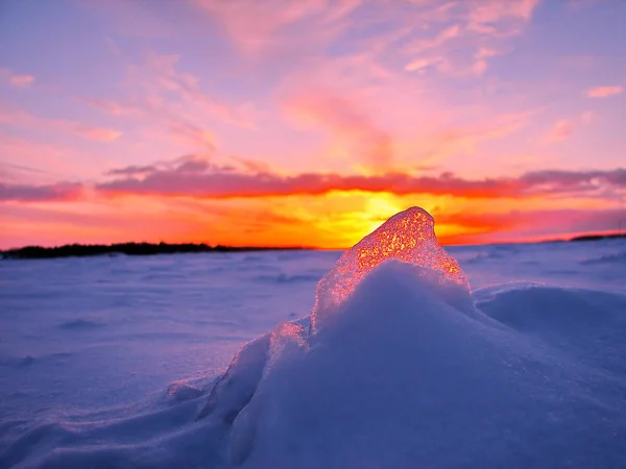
| the ice chunk at <382, 248> depth estimate | 80.5 cm |
